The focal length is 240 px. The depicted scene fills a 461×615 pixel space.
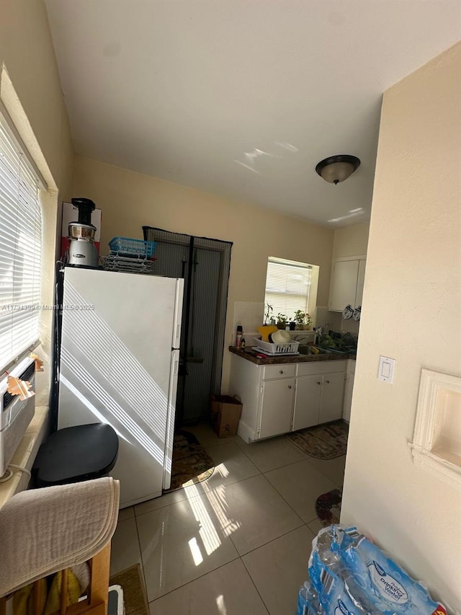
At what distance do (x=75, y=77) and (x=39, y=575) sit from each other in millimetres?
1988

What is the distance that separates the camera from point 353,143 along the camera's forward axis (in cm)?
158

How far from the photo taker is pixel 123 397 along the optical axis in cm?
153

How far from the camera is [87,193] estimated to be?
207 cm

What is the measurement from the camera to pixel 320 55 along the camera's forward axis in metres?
1.03

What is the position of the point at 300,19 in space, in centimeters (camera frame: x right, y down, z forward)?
(26, -107, 89)

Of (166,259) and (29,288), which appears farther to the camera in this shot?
(166,259)

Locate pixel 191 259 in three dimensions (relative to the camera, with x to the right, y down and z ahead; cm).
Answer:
(-42, -51, 256)

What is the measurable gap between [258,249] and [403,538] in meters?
2.58

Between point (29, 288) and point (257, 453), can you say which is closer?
point (29, 288)

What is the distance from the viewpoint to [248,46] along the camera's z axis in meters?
1.01

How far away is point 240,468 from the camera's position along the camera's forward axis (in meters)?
2.09

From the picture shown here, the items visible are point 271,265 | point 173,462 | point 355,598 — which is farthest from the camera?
point 271,265

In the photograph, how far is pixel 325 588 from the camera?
101cm

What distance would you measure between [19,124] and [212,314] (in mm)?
2102

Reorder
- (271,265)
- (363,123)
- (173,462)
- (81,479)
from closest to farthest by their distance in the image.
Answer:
(81,479) → (363,123) → (173,462) → (271,265)

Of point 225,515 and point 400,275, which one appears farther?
point 225,515

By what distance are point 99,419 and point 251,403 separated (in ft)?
4.74

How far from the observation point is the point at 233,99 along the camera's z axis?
1.30 m

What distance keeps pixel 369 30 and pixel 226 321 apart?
2.32 m

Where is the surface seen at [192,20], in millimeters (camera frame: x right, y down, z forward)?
(-147, -1112, 935)

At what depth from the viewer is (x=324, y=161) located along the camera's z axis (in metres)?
1.79

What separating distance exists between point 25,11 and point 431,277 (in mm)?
1664
